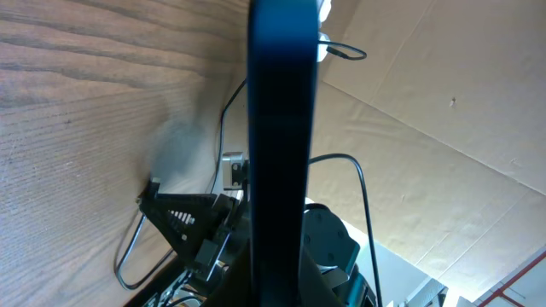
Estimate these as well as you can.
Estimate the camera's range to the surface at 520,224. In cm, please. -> 76.7cm
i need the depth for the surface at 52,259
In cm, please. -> 24.2cm
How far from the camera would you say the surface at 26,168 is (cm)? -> 17.9cm
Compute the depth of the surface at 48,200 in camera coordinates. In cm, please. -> 20.7cm
